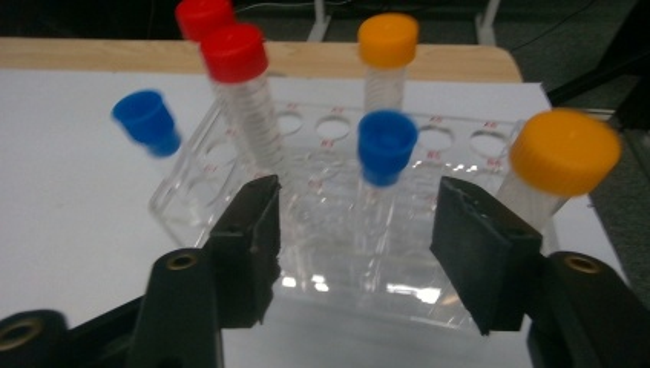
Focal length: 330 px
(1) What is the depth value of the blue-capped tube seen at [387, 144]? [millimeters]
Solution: I'd say 90 millimeters.
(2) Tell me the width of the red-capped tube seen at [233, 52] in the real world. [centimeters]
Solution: I'd say 1.9 centimeters.
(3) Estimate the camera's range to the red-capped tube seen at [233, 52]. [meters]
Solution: 0.103 meters from the camera.
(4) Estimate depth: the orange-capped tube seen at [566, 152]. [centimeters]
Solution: It's about 7.6 centimeters away.
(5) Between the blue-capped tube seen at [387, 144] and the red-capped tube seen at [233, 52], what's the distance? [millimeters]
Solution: They're about 56 millimeters apart.
